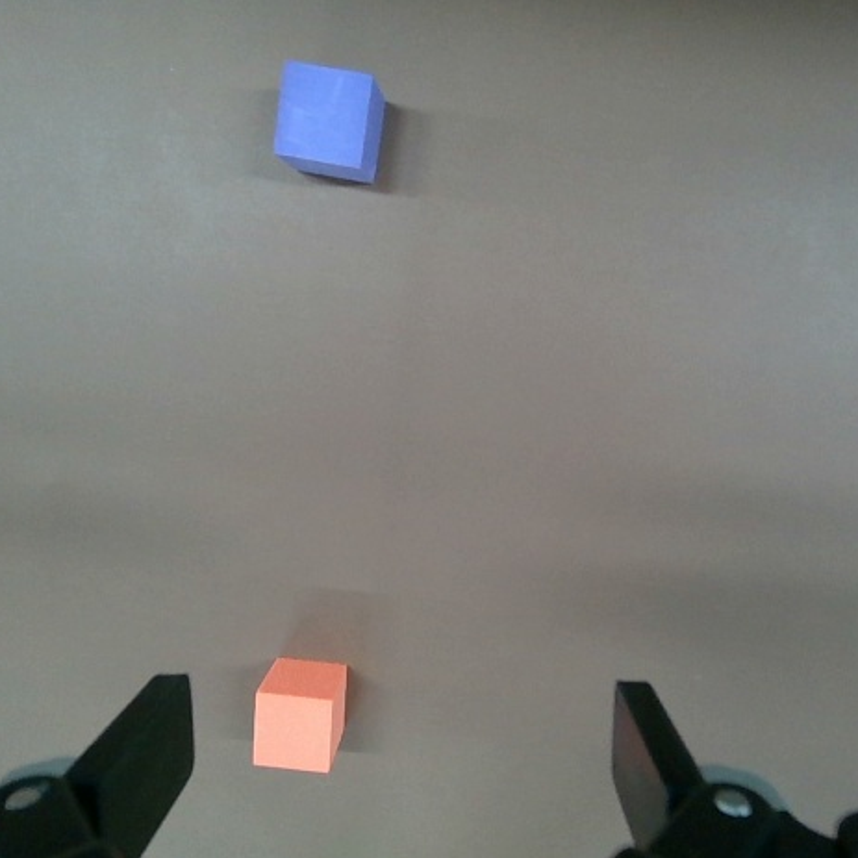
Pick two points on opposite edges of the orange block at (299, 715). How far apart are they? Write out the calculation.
True size ≈ 8.3 cm
Endpoints: (295, 769), (304, 660)
Apparent size = sqrt((304 - 295)^2 + (769 - 660)^2) = 109 px
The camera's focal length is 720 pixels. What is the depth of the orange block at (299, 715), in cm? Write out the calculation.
Distance = focal length * true size / apparent size = 720 * 8.3 / 109 = 54.8 cm
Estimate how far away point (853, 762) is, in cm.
60.8
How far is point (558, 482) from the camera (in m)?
0.572
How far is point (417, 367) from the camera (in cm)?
55.9
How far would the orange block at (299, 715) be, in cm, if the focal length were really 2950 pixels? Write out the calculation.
Distance = focal length * true size / apparent size = 2950 * 8.3 / 109 = 224.6 cm
